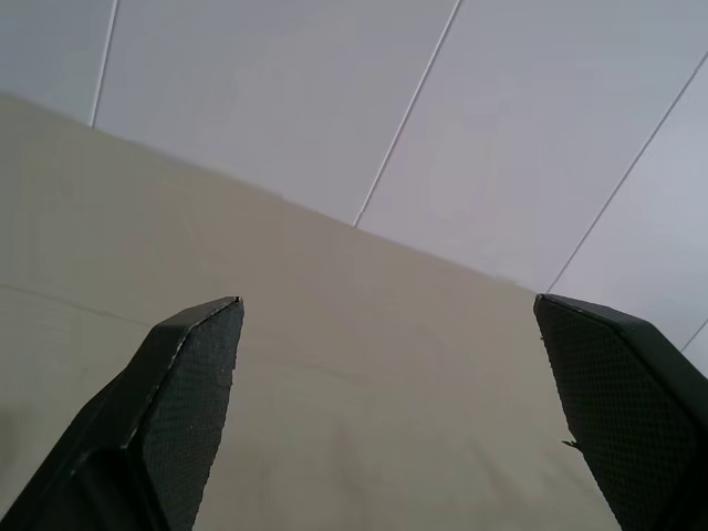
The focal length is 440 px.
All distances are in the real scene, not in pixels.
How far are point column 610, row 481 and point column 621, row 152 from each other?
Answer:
About 0.754 m.
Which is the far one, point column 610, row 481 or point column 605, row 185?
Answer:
Point column 605, row 185.
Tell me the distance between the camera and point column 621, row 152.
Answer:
About 0.691 m.
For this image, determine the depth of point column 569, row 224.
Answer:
About 0.741 m.
